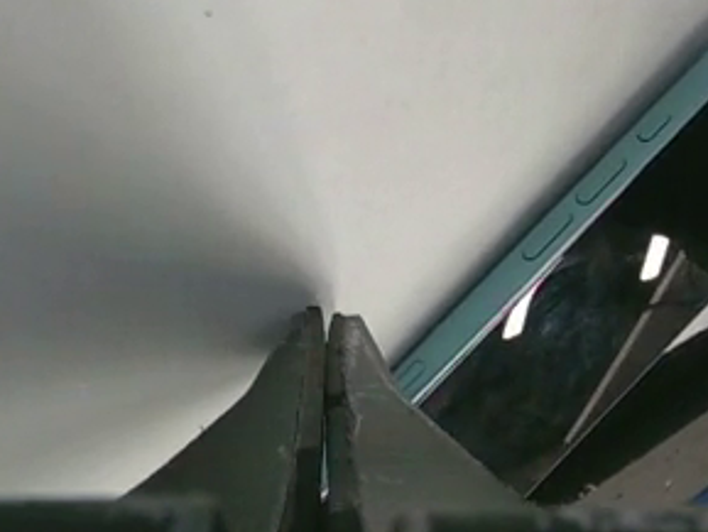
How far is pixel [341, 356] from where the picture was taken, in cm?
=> Roughly 12.4cm.
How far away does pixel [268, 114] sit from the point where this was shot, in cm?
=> Roughly 12.2cm.
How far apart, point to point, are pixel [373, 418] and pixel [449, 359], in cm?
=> Roughly 7.2cm.
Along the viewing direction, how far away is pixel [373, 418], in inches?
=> Roughly 4.0in.
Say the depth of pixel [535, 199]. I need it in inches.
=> Roughly 6.9in.
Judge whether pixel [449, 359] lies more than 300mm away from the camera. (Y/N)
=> N.
